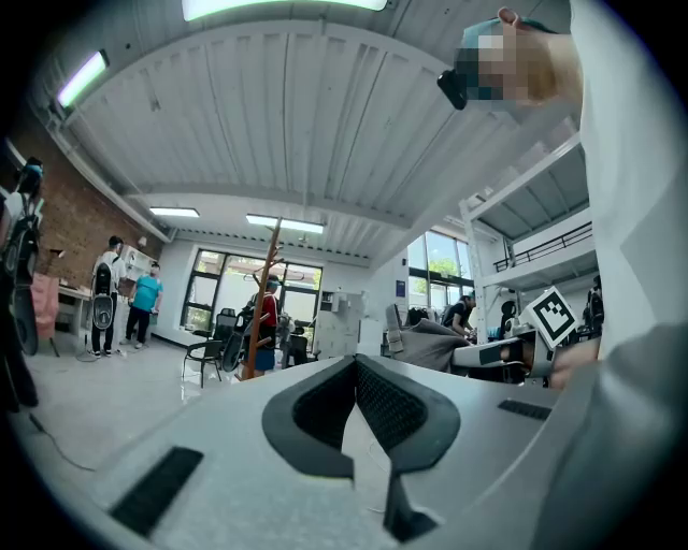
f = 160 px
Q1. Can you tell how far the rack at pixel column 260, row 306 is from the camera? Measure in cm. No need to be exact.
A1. 76 centimeters from the camera.

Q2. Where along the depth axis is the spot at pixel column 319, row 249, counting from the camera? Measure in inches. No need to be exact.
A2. Estimated at 169 inches.

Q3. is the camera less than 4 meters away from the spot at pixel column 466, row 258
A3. no

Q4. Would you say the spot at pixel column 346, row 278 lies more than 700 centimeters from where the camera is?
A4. no

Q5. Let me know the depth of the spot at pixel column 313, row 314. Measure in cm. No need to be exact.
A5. About 420 centimeters.

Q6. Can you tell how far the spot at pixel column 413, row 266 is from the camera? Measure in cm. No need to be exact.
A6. I'd estimate 518 centimeters.

